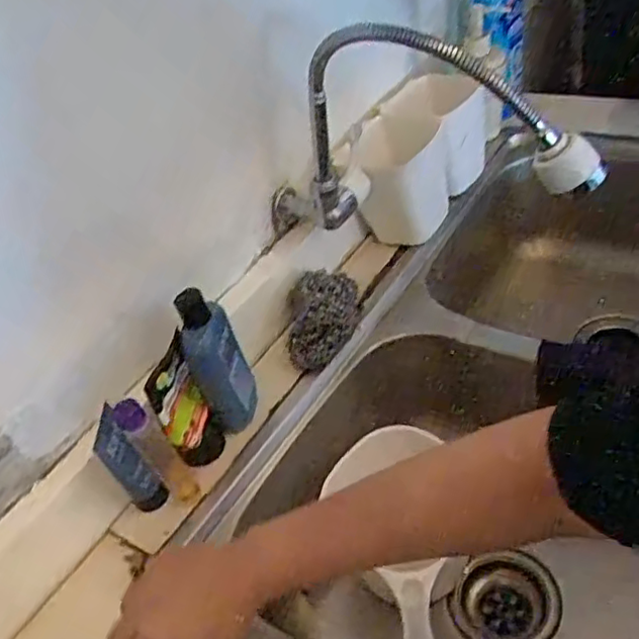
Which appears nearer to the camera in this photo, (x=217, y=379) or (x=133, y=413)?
(x=133, y=413)

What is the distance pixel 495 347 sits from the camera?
67.3 centimetres

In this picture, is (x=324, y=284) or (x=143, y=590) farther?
(x=324, y=284)

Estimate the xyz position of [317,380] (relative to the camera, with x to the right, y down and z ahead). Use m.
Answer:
(-0.002, 0.065, 0.695)

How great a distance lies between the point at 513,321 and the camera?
95.4cm

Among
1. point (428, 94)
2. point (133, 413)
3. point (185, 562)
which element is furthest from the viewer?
point (428, 94)

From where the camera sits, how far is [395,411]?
2.392ft

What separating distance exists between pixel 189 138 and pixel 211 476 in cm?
33.7

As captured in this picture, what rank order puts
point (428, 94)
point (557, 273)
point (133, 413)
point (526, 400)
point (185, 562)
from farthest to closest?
point (557, 273) > point (428, 94) > point (526, 400) > point (133, 413) > point (185, 562)

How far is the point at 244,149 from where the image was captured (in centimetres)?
69.6

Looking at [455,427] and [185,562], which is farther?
[455,427]

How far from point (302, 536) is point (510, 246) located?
0.601 metres

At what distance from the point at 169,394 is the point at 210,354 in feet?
0.173

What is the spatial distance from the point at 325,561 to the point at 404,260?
46.0 centimetres

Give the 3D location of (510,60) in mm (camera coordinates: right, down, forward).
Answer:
(280, -380, 954)

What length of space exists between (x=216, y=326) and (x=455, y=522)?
288 mm

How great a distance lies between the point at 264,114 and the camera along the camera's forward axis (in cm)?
66.9

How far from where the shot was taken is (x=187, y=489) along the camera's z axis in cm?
59.3

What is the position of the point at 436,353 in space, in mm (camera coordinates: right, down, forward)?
(124, 36, 691)

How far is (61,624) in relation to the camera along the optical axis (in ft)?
1.793

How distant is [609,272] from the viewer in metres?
0.905

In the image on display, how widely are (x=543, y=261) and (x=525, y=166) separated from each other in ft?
0.439

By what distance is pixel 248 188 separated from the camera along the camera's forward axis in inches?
27.96
